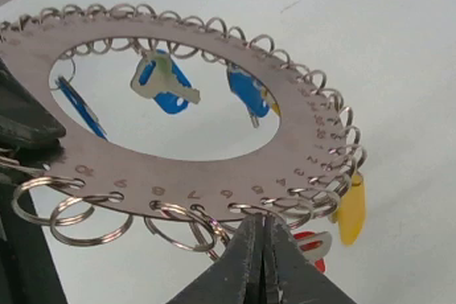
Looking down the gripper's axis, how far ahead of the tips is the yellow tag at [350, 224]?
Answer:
14.0 cm
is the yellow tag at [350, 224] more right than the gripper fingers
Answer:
yes
